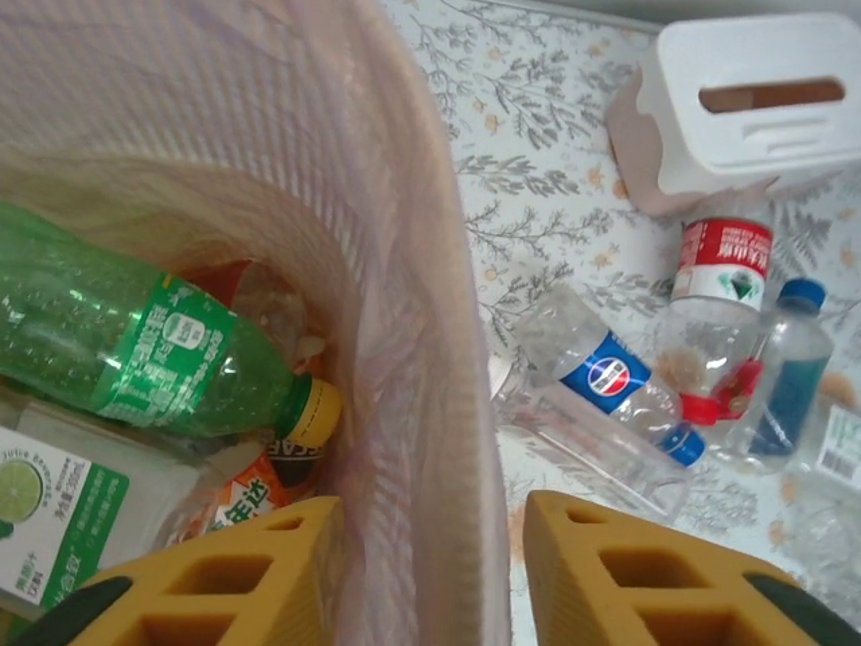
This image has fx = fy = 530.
The photo shows the blue-labelled bottle seen at (567, 342), relative to the lime label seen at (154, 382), on the right.
Toward the green bottle seen at (105, 333), the lime label seen at (154, 382) needs a camera-frame move of 1.5cm to the left, 1.8cm up and 0.5cm back.
Compared with the blue-labelled bottle seen at (567, 342), the lime label is, in distance from the camera, closer.
